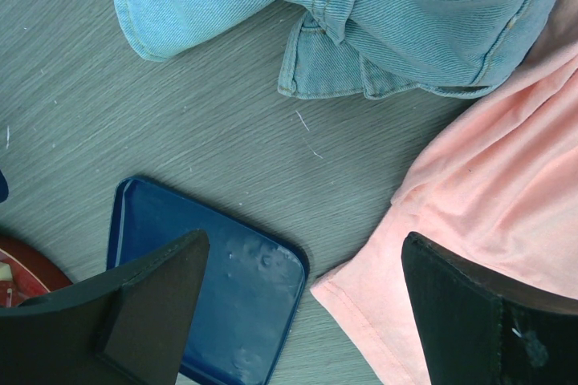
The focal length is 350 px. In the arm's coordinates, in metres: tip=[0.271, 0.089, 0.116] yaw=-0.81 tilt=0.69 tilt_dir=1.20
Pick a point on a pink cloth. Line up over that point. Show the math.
Pink cloth: at (527, 190)
Going straight down, the gripper lands at: (354, 185)
Gap right in the picture ≈ 0.106 m
Gap up in the picture ≈ 0.005 m
Picture right, in the arm's axes = (cos(yaw), sin(yaw)) = (cos(-0.81), sin(-0.81)) = (0.689, -0.724)
Picture up, in the arm's axes = (-sin(yaw), cos(yaw)) = (0.724, 0.689)
Move = gap right × picture right + gap up × picture up = 0.106 × (0.689, -0.724) + 0.005 × (0.724, 0.689) = (0.077, -0.073) m
New position = tip + move = (0.271, 0.089) + (0.077, -0.073) = (0.348, 0.016) m
Length of the move = √(0.077² + (-0.073)²) = 0.106 m
Lined up before the move (within 0.02 m)? 0.106 ≥ 0.02, so no
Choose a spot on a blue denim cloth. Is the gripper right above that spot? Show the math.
Blue denim cloth: at (416, 52)
Going straight down, the gripper lands at: (354, 185)
Gap right in the picture ≈ 0.039 m
Gap up in the picture ≈ 0.079 m
Picture right, in the arm's axes = (cos(yaw), sin(yaw)) = (cos(-0.81), sin(-0.81)) = (0.689, -0.724)
Picture up, in the arm's axes = (-sin(yaw), cos(yaw)) = (0.724, 0.689)
Move = gap right × picture right + gap up × picture up = 0.039 × (0.689, -0.724) + 0.079 × (0.724, 0.689) = (0.084, 0.026) m
New position = tip + move = (0.271, 0.089) + (0.084, 0.026) = (0.355, 0.115) m
Length of the move = √(0.084² + 0.026²) = 0.088 m
Lined up (within 0.02 m)? 0.088 ≥ 0.02, so no
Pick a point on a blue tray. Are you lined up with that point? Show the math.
Blue tray: at (254, 276)
Going straight down, the gripper lands at: (354, 185)
Gap right in the picture ≈ -0.082 m
Gap up in the picture ≈ -0.085 m
Picture right, in the arm's axes = (cos(yaw), sin(yaw)) = (cos(-0.81), sin(-0.81)) = (0.689, -0.724)
Picture up, in the arm's axes = (-sin(yaw), cos(yaw)) = (0.724, 0.689)
Move = gap right × picture right + gap up × picture up = -0.082 × (0.689, -0.724) + (-0.085) × (0.724, 0.689) = (-0.118, 0.001) m
New position = tip + move = (0.271, 0.089) + (-0.118, 0.001) = (0.153, 0.090) m
Length of the move = √((-0.118)² + 0.001²) = 0.118 m
Lined up (within 0.02 m)? 0.118 ≥ 0.02, so no
